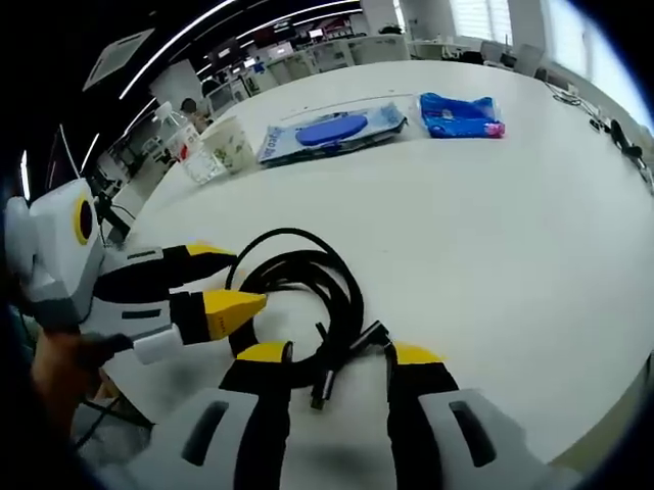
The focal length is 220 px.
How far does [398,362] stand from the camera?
0.088 metres

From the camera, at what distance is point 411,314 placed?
13.1 cm

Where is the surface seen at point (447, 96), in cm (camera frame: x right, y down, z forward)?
(22.8, -31.5, 31.7)

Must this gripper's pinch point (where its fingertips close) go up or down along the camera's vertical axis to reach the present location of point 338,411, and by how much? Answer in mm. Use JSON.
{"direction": "down", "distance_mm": 46}

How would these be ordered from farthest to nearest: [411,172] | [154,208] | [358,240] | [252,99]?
[252,99], [154,208], [411,172], [358,240]

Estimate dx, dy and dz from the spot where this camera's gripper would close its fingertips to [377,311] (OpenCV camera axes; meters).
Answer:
(0.016, -0.013, 0.010)

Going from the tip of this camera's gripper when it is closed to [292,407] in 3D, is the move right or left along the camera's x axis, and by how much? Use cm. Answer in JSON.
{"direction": "left", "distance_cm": 4.0}

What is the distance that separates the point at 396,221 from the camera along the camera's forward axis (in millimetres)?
175

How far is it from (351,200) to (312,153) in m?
0.107

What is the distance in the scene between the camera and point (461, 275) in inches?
5.32

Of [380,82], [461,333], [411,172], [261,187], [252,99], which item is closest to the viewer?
[461,333]

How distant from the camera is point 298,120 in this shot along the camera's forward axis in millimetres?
372

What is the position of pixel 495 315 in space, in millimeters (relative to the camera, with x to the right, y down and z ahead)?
(108, 45, 112)

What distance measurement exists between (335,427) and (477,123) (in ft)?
1.255

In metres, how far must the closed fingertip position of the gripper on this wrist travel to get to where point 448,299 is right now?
0.068

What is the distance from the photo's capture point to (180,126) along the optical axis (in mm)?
242

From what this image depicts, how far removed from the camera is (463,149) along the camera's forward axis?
0.689ft

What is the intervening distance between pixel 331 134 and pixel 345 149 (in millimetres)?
41

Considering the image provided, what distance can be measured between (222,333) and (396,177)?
0.205 metres

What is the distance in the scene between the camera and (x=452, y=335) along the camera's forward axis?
0.379ft

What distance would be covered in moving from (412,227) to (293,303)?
0.366 feet

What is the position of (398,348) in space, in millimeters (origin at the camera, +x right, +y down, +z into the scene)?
(32, 51, 100)

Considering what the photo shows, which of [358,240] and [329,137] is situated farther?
[329,137]

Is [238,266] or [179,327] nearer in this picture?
[179,327]

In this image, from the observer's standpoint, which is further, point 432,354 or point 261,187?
point 261,187

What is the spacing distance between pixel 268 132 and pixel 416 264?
11.95 inches

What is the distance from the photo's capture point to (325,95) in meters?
0.447
